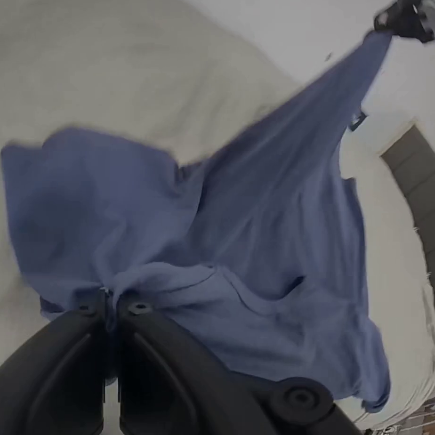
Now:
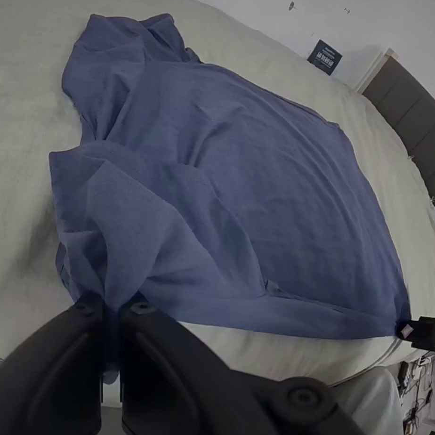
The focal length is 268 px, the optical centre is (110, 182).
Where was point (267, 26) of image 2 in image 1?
[300, 72]
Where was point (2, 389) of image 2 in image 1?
on the gripper
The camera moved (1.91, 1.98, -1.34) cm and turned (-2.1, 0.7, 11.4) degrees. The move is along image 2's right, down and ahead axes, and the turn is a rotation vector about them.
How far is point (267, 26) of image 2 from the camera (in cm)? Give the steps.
In image 1: (300, 72)
Lens distortion: too large to triangulate
Estimated depth ~ 93.6 cm
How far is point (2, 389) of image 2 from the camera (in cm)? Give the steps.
In image 1: it moves with the camera, so can't triangulate
Estimated depth ~ 4.9 cm
